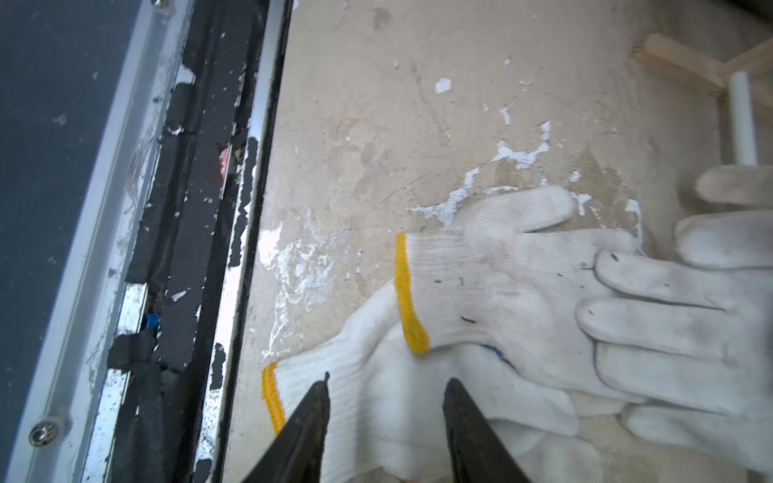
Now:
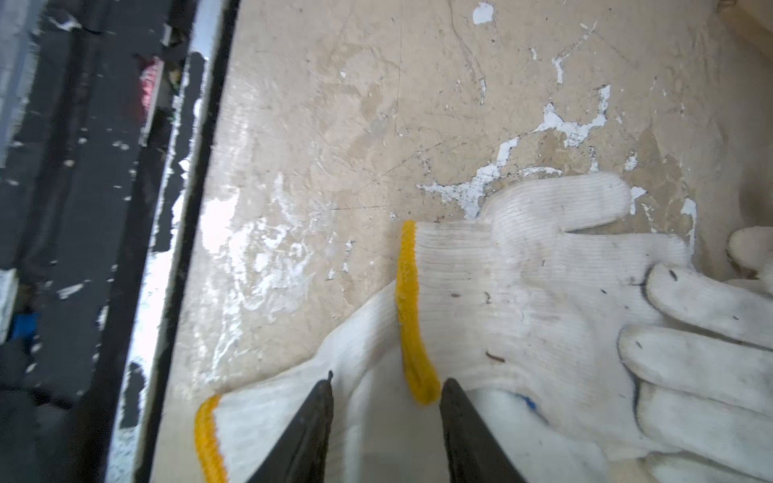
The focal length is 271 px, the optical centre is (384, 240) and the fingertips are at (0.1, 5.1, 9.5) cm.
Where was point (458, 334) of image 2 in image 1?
[441, 307]
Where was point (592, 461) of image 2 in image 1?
[559, 404]
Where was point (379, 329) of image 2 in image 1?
[385, 309]
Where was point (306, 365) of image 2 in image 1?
[335, 339]
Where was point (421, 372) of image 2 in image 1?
[416, 334]
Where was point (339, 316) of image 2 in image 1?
[355, 306]
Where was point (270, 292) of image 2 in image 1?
[306, 290]
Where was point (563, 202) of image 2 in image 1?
[519, 210]
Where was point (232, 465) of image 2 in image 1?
[288, 408]
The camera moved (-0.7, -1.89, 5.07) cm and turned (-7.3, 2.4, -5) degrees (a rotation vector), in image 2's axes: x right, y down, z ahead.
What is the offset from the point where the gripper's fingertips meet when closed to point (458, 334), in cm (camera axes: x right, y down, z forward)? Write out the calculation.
Same point in image 1: (441, 307)
Lens distortion: small
Without the rotation = (441, 307) rotated by (7.3, -2.4, 5) degrees = (424, 275)
Shift in y = 275 - 334 = -59 px
Pixels from centre = 275 - 240 = 35 px
Depth = (focal length * move down - pixels from centre * move ahead) / shift = (271 * (-1.89) - 35 * 5.07) / (-59) = (-512.19 - 177.45) / (-59) = -689.64 / (-59) = 11.7 cm
Right of the camera ≈ 3.2 cm
Down from the camera ≈ 3.8 cm
From the fingertips = (right, down, depth) - fingertips = (3.2, 3.8, 11.7) - (0.1, 5.1, 9.5) = (3.1, -1.3, 2.2) cm
Between the fingers? no
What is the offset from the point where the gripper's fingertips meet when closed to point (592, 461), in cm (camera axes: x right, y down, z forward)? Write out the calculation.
Same point in image 1: (559, 404)
Lens distortion: small
Without the rotation = (559, 404) rotated by (7.3, -2.4, 5) degrees = (520, 369)
Shift in y = 369 - 461 = -92 px
Pixels from centre = 369 - 240 = 129 px
Depth = (focal length * move down - pixels from centre * move ahead) / shift = (271 * (-1.89) - 129 * 5.07) / (-92) = (-512.19 - 654.03) / (-92) = -1166.22 / (-92) = 12.7 cm
Right of the camera ≈ 9.7 cm
Down from the camera ≈ 9.7 cm
From the fingertips = (right, down, depth) - fingertips = (9.7, 9.7, 12.7) - (0.1, 5.1, 9.5) = (9.6, 4.6, 3.2) cm
Between the fingers? no
